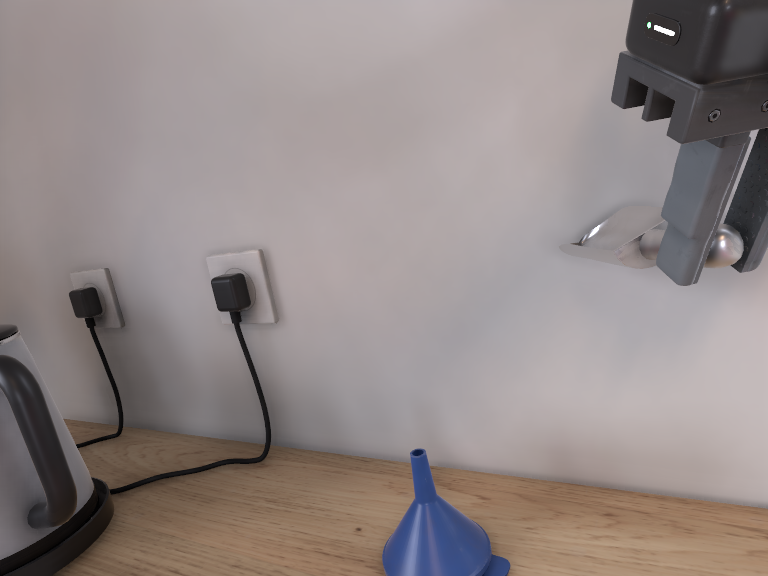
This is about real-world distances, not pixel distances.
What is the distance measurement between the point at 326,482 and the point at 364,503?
0.06 meters

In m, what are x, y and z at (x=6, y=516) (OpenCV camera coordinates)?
(-0.330, 0.200, 0.462)

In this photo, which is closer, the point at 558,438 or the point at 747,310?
the point at 747,310

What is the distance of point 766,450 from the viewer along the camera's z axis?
1.282ft

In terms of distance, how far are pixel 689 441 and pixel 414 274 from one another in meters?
0.26

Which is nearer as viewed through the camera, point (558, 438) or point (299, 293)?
point (558, 438)

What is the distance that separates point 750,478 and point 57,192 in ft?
2.77

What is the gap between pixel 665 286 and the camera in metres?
0.39

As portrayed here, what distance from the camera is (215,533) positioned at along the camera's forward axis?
0.49m

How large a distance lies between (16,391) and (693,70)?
493 millimetres

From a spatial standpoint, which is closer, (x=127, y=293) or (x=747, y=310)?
(x=747, y=310)

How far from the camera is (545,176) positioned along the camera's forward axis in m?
0.41

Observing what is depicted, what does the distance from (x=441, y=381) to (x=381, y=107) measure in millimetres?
260

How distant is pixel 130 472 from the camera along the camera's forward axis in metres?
0.65

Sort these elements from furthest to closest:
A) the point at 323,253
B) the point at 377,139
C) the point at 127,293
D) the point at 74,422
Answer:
the point at 74,422 → the point at 127,293 → the point at 323,253 → the point at 377,139

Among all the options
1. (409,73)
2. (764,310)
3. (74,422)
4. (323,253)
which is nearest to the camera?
(764,310)

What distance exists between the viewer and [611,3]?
1.190ft

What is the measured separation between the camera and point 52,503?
44.1 cm

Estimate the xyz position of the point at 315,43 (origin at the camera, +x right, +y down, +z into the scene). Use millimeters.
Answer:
(-62, -221, 478)

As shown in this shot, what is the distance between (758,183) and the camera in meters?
0.24

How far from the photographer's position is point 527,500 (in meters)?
0.46

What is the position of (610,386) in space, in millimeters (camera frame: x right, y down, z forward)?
(186, 81, 433)

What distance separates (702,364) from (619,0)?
0.27m
